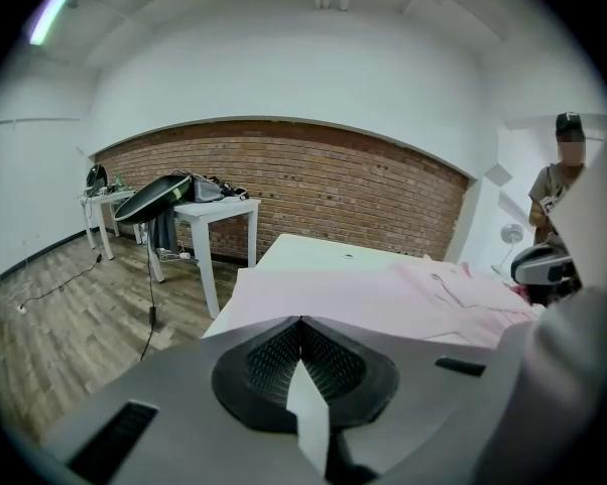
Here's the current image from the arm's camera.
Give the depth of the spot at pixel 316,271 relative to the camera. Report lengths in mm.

293

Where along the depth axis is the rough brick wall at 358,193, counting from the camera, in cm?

126.4

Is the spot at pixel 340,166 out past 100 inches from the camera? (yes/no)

no

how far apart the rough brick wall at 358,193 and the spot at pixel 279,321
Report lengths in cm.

136.0

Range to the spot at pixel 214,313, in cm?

87.2

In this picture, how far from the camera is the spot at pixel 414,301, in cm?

24.0

